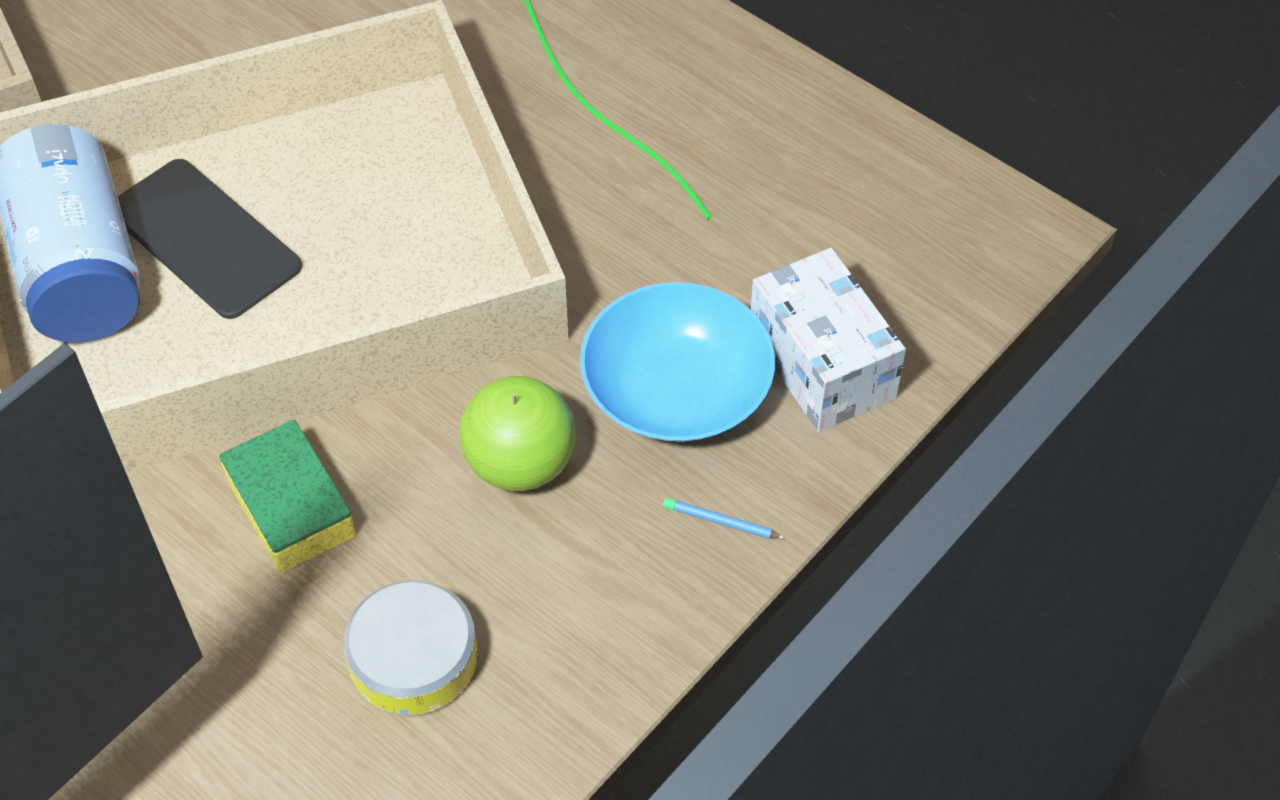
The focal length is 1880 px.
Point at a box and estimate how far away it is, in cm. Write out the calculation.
Pixel: (828, 339)
Opposite edges: (797, 261), (863, 411)
Span in pixels = sqrt((863 - 797)^2 + (411 - 261)^2) = 164 px
Real span: about 11.8 cm
Distance = focal length * real span / span in pixels = 1880 * 11.8 / 164 = 135.3 cm
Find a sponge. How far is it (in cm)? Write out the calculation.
Pixel: (287, 495)
Opposite edges: (255, 437), (321, 552)
Span in pixels = sqrt((321 - 255)^2 + (552 - 437)^2) = 133 px
Real span: about 9.5 cm
Distance = focal length * real span / span in pixels = 1880 * 9.5 / 133 = 134.3 cm
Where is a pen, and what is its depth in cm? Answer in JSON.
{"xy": [720, 518], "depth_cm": 130.1}
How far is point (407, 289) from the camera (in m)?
1.420
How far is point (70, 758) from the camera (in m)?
1.093
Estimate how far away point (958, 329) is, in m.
1.403
